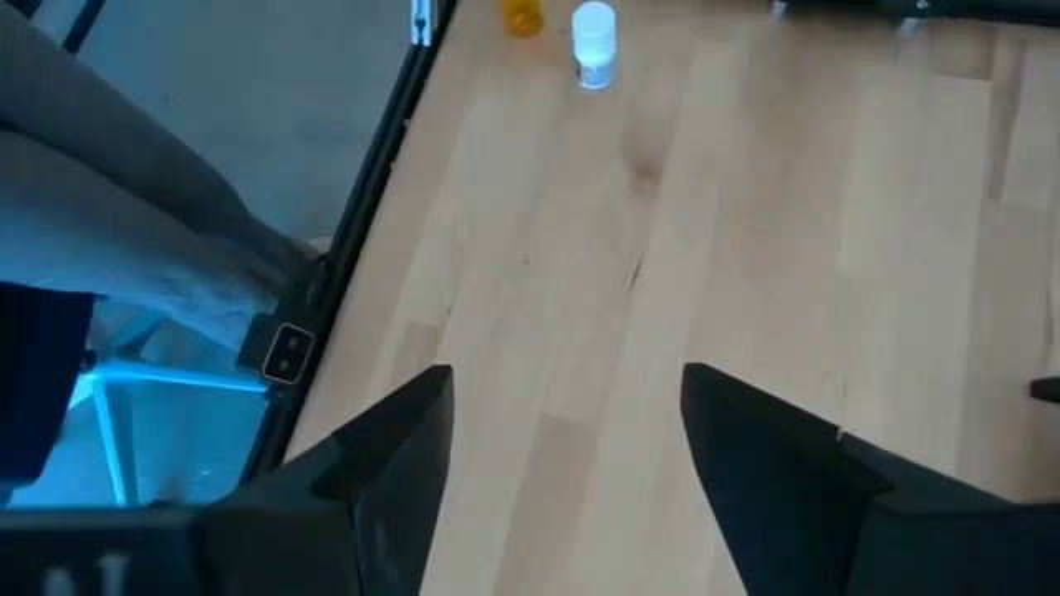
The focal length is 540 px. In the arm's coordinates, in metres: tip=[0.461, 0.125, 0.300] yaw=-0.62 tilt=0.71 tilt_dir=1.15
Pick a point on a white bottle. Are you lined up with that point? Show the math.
White bottle: at (592, 42)
Spot straight below the gripper: (611, 452)
Gap right in the image ≈ -0.001 m
Gap up in the image ≈ 0.310 m
Image right, in the arm's axes = (cos(yaw), sin(yaw)) = (cos(-0.62), sin(-0.62)) = (0.814, -0.581)
Image up, in the arm's axes = (-sin(yaw), cos(yaw)) = (0.581, 0.814)
Move = gap right × image right + gap up × image up = -0.001 × (0.814, -0.581) + 0.310 × (0.581, 0.814) = (0.179, 0.253) m
Goal = tip + move = (0.461, 0.125) + (0.179, 0.253) = (0.640, 0.378) m
Length of the move = √(0.179² + 0.253²) = 0.310 m
Lined up (within 0.02 m)? 0.310 ≥ 0.02, so no
